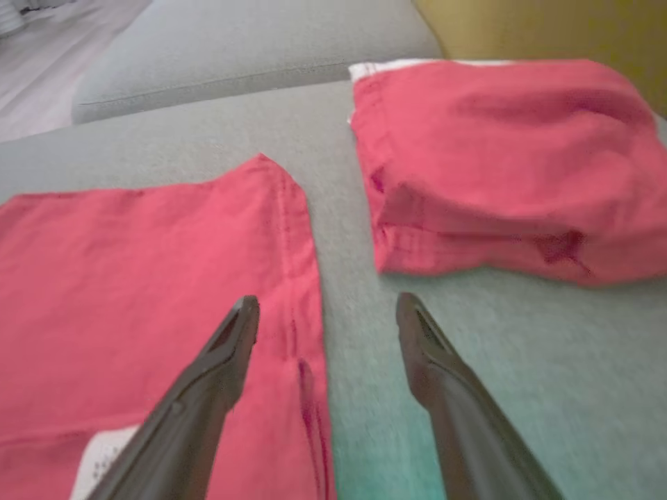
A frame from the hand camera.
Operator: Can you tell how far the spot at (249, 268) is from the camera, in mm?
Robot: 162 millimeters.
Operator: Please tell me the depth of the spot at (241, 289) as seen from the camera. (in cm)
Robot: 15.5 centimeters.
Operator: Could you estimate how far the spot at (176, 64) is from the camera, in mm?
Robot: 469 millimeters.
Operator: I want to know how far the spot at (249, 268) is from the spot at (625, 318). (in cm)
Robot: 16.5 centimeters.
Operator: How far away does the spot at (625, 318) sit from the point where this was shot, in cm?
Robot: 14.3 centimeters.
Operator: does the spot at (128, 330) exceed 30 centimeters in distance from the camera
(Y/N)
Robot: N.
